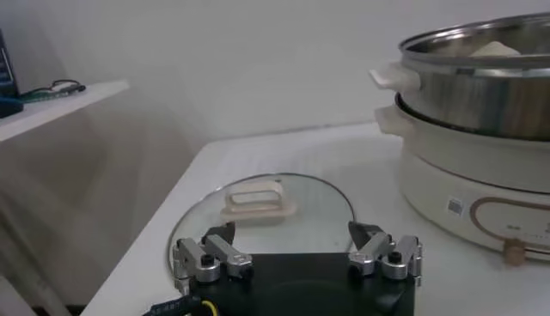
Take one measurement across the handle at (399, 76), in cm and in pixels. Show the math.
Physical size ≈ 4.9 cm
Opposite edges: (373, 80), (417, 74)
Size in the image = √((417 − 373)² + (80 − 74)²) = 44 px
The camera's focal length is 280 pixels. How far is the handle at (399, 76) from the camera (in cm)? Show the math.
Depth = focal length × physical size / size in the image = 280 × 4.9 / 44 = 31.2 cm
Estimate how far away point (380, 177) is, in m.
0.497
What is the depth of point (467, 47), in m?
0.418
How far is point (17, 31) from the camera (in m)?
0.691
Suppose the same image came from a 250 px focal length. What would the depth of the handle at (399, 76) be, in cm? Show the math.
Depth = focal length × physical size / size in the image = 250 × 4.9 / 44 = 27.8 cm
